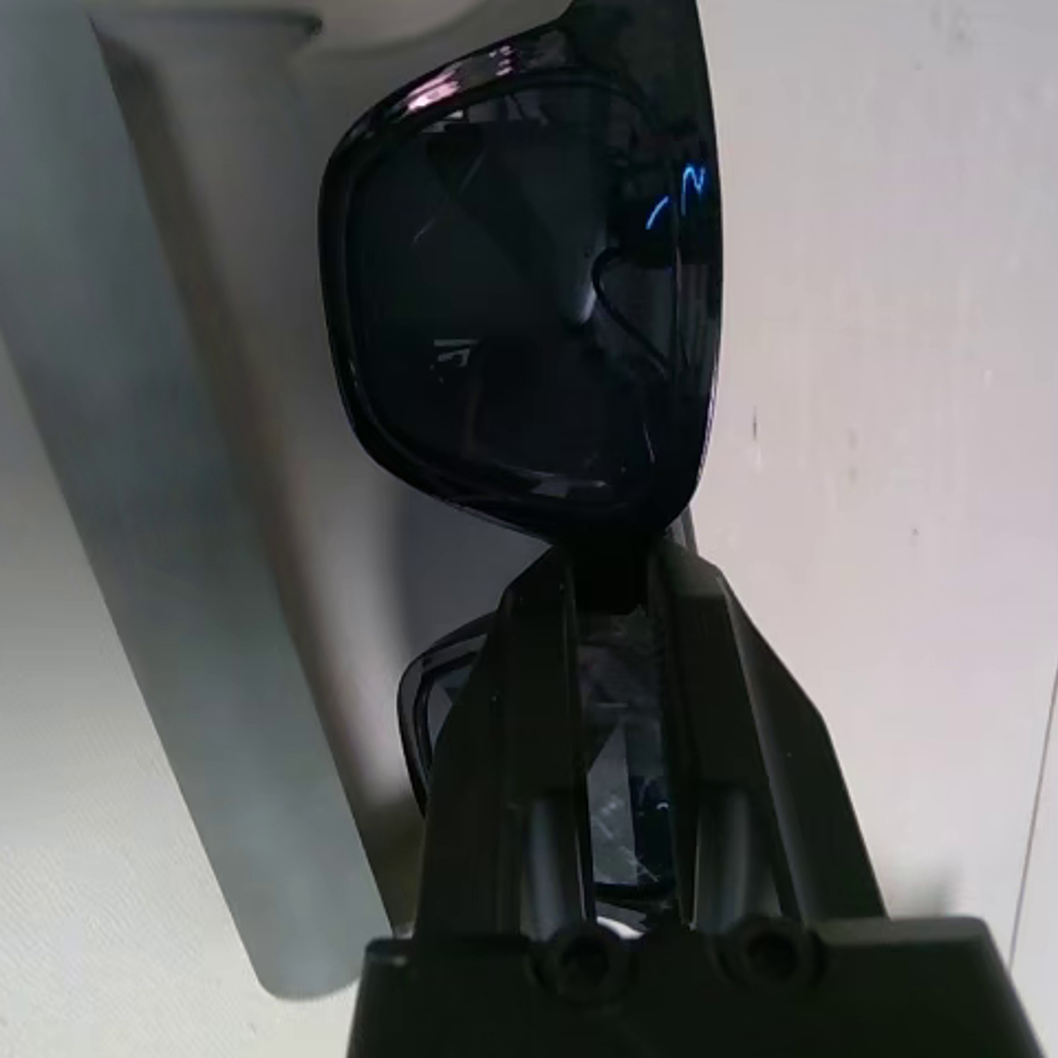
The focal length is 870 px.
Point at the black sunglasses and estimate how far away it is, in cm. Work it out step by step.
Pixel: (527, 289)
Edge pixels: (322, 275), (721, 275)
Size in pixels = 721 - 322 = 399 px
Actual size ≈ 5.4 cm
Distance = focal length · actual size / size in pixels = 870 · 5.4 / 399 = 11.8 cm
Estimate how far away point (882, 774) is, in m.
0.276
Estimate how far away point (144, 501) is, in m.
0.141
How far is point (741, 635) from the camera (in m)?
0.106
